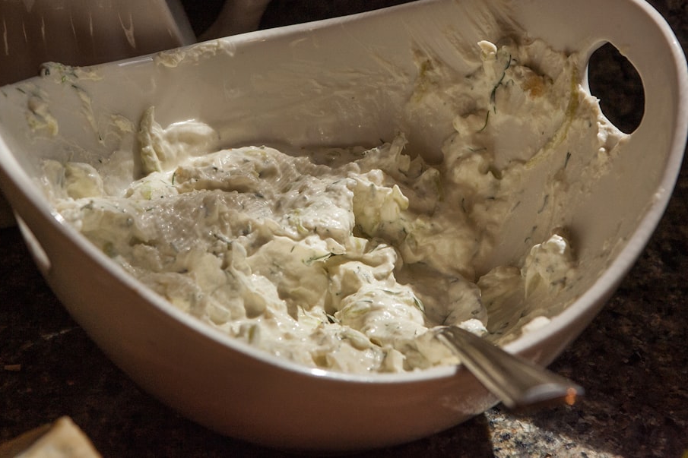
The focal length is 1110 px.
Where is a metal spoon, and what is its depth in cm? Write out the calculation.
Location: (508, 373)
Endpoints: (435, 332), (572, 403)
Apparent size = sqrt((572 - 435)^2 + (403 - 332)^2) = 154 px
Actual size ≈ 5.5 cm
Distance = focal length * actual size / apparent size = 1110 * 5.5 / 154 = 39.6 cm
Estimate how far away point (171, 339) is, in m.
0.416
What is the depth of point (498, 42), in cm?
57.3
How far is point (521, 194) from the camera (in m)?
0.564
